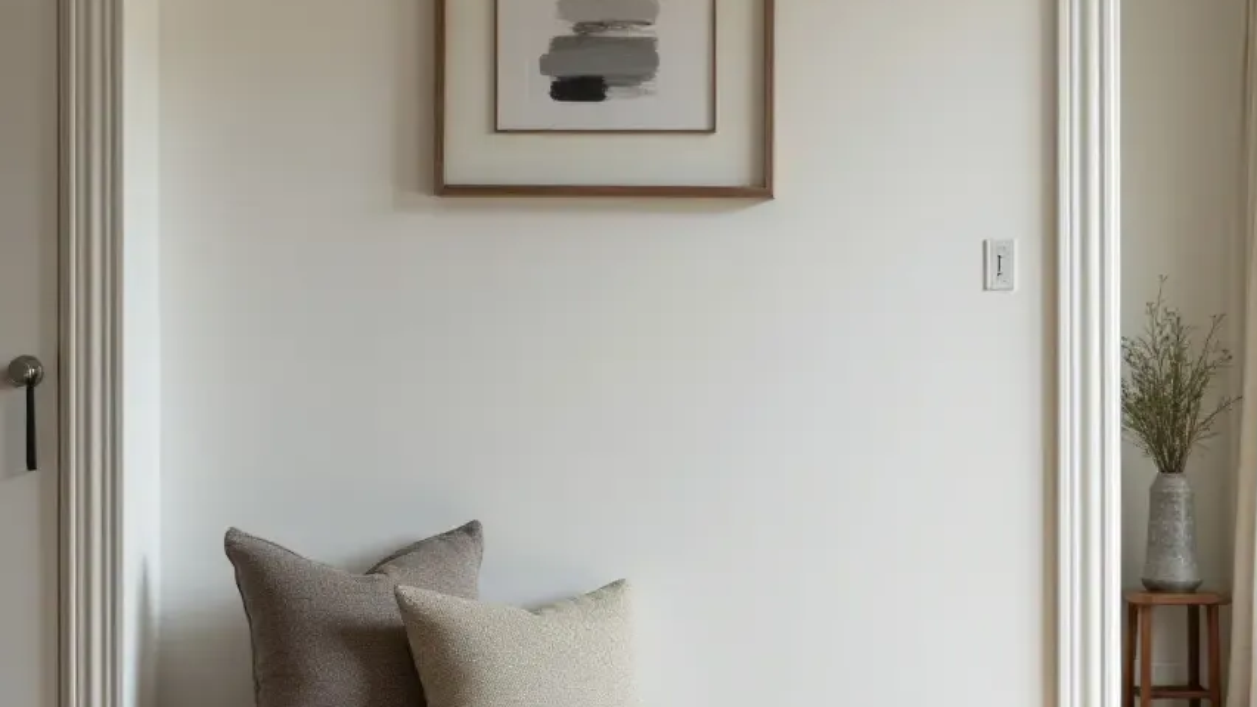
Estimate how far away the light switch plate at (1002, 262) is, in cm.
301.0
